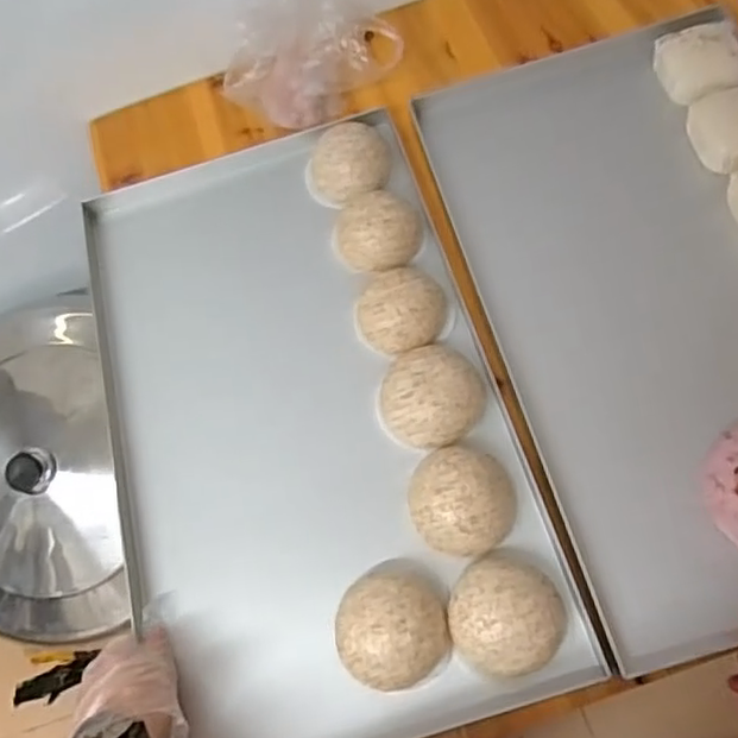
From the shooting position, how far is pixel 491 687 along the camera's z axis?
60.8 cm

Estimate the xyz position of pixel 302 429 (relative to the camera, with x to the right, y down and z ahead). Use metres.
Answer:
(-0.081, 0.073, 0.905)

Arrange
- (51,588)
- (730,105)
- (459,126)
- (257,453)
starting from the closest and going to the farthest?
(730,105), (459,126), (257,453), (51,588)

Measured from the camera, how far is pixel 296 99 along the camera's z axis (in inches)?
31.73

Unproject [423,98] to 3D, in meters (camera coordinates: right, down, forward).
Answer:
(0.061, -0.301, 0.818)

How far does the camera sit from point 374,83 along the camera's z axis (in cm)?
84.9

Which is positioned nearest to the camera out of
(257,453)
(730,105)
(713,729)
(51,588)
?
(730,105)

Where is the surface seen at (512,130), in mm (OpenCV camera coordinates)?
(161, -268, 825)

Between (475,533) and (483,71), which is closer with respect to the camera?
(475,533)

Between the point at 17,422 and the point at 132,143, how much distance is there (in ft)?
1.52

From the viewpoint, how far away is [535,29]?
85.3cm

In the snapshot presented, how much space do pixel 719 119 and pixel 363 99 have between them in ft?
1.25

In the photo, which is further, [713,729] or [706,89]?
[713,729]

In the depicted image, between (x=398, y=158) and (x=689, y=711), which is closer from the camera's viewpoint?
(x=398, y=158)

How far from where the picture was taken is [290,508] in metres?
0.91

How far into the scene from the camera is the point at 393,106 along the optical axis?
0.84 m

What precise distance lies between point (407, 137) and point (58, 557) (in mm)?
881

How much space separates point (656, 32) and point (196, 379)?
25.18 inches

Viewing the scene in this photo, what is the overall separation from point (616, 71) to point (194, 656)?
71.8cm

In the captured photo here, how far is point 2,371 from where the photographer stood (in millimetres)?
1108

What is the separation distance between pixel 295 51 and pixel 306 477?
1.586 ft

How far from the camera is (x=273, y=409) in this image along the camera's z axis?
2.967 ft

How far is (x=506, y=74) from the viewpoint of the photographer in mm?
827
